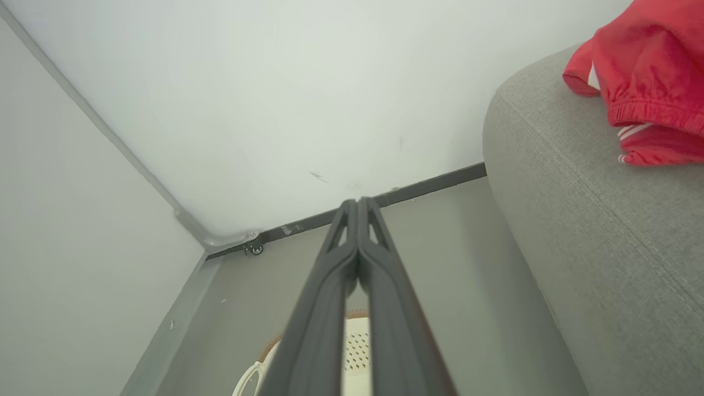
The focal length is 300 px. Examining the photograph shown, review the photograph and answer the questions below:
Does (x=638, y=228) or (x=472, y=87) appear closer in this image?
(x=638, y=228)

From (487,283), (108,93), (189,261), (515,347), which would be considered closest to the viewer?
(515,347)

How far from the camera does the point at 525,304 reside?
56.1 cm

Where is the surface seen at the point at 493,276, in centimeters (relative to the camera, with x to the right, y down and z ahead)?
(30.4, 16.9, 63.2)

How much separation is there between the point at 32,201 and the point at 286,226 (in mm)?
651

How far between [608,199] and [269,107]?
743mm

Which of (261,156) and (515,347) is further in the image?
(261,156)

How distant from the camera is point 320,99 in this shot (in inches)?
30.68

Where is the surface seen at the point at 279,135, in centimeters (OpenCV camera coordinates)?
(-20.1, -17.4, 84.7)

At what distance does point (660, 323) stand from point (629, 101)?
162mm

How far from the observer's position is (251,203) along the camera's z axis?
3.267 ft

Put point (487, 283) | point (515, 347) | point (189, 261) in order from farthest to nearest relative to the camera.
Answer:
point (189, 261)
point (487, 283)
point (515, 347)

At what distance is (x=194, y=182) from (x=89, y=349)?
0.53m

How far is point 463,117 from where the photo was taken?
780 millimetres

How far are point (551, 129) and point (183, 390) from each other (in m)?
0.94

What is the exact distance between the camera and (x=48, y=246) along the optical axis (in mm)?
632

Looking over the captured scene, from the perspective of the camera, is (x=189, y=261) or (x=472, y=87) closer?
(x=472, y=87)

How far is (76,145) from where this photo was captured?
0.77m

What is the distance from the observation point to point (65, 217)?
0.69 meters

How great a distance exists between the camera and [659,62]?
0.21 metres

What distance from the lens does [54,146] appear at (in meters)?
0.72

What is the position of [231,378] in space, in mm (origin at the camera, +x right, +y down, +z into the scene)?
(-290, 437, 676)

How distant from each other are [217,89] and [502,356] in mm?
881
